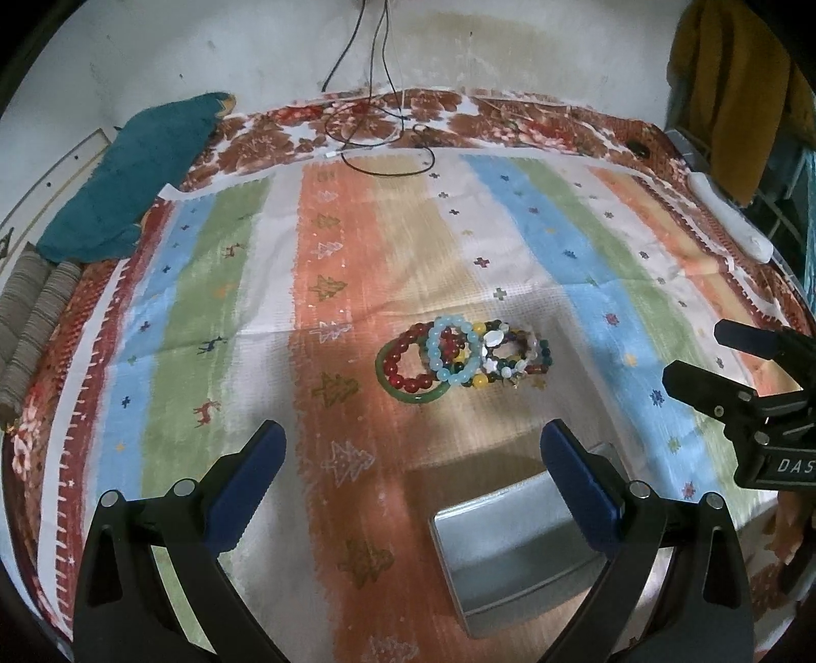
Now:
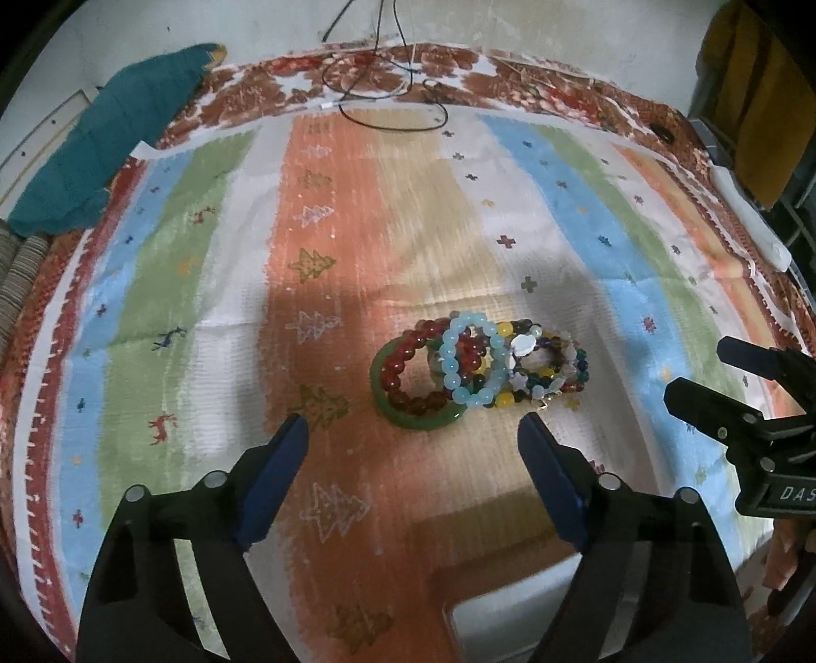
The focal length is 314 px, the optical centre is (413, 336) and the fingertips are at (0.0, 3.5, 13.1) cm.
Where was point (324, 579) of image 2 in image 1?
[338, 517]
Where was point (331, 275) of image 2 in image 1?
[343, 295]
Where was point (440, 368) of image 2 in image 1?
[427, 358]
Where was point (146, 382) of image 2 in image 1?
[191, 378]
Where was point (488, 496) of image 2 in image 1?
[470, 453]
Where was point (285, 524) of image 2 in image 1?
[308, 473]
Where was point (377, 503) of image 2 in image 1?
[380, 456]
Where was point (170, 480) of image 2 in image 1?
[211, 453]
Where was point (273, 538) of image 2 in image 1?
[296, 488]
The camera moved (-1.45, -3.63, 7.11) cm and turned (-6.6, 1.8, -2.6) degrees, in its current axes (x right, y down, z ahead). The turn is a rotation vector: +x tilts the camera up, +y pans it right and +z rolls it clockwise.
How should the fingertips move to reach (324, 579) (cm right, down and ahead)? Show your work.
In image 1: (338, 517)
Lens distortion: too large to triangulate
Estimated depth ≈ 14.1 cm
Right of the camera ≈ -5.3 cm
Down from the camera ≈ 14.5 cm
From the fingertips = (right, down, depth) - fingertips = (-5.3, 14.5, 14.1) - (0.0, 3.5, 13.1) = (-5.3, 11.0, 1.0) cm
Between the fingers? no
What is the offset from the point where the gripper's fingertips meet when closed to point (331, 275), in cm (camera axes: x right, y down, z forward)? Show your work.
In image 1: (343, 295)
Lens distortion: small
Without the rotation = (343, 295) rotated by (6.6, -1.8, 2.6) degrees = (334, 254)
Shift in y = 254 - 275 = -21 px
Pixels from centre = 254 - 336 = -82 px
Depth = (focal length · move down - pixels from centre · move ahead) / shift = (314 · (-3.63) - (-82) · 7.11) / (-21) = (-1139.82 - (-583.02)) / (-21) = -556.8 / (-21) = 26.5 cm
Right of the camera ≈ -7.2 cm
Down from the camera ≈ -5.4 cm
From the fingertips = (right, down, depth) - fingertips = (-7.2, -5.4, 26.5) - (0.0, 3.5, 13.1) = (-7.2, -8.9, 13.4) cm
Between the fingers? no
